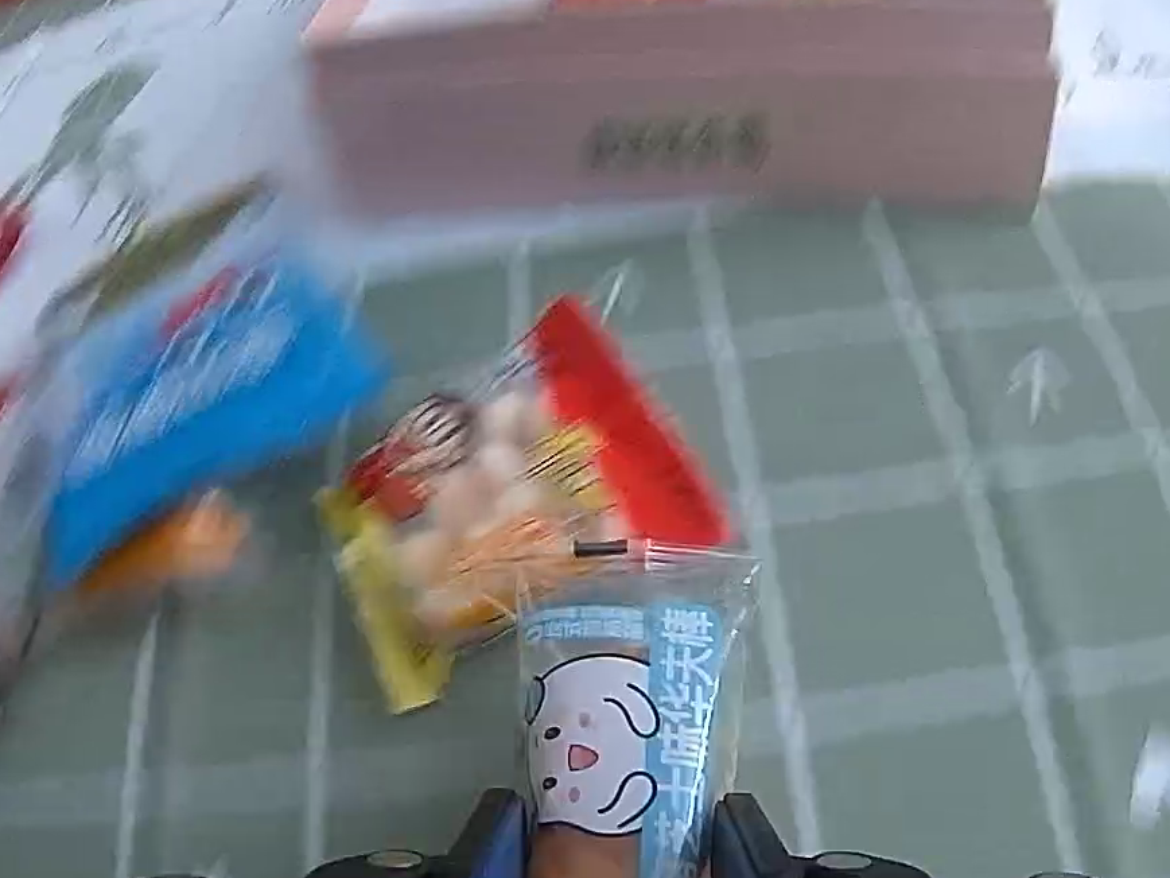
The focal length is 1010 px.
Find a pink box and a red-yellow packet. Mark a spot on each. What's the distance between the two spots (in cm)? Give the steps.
Pink box: at (462, 92), depth ≈ 24.1 cm
Red-yellow packet: at (500, 488), depth ≈ 20.6 cm
Gap across the image ≈ 11.0 cm
Depth gap = 24.1 - 20.6 = 3.5 cm
Straight-line distance = sqrt(gap across the image^2 + depth gap^2) = sqrt(11.0^2 + 3.5^2) = 11.5 cm
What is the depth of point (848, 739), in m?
0.190
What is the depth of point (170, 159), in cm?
33.6
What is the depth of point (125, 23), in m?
0.422
